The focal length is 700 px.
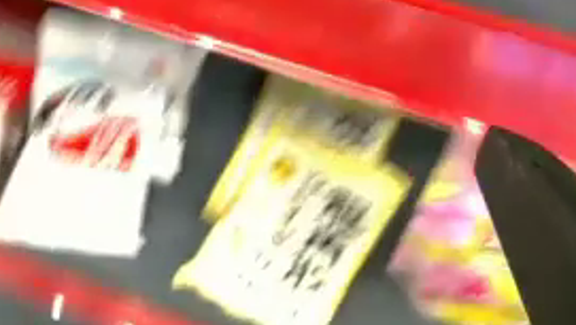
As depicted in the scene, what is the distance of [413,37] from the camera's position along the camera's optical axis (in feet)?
0.813

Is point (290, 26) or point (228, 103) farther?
point (228, 103)

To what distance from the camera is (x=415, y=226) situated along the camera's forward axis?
0.576 meters

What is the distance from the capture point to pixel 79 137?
2.101ft

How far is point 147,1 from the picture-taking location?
0.842 ft

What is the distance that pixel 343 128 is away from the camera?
2.356ft

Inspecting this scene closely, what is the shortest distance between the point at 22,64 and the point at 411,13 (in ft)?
1.802

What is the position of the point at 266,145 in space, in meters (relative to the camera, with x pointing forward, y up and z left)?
(0.687, 0.016, 0.023)

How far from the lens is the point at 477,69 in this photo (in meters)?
0.250

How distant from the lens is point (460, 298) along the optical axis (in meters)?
0.610

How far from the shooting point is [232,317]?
1.997 ft

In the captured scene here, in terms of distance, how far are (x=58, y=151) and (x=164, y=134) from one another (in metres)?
0.103

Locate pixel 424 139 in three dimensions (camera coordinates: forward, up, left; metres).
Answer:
(0.735, 0.023, -0.129)

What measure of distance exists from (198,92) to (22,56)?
19.1 centimetres

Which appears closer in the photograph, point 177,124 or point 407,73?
point 407,73

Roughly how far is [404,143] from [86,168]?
0.318 m

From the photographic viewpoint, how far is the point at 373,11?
0.246 metres

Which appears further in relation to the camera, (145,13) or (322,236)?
(322,236)

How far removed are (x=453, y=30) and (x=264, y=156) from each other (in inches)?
17.41

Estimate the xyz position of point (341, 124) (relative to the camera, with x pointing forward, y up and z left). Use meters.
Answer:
(0.721, 0.038, -0.049)

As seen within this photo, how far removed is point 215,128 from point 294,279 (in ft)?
0.614
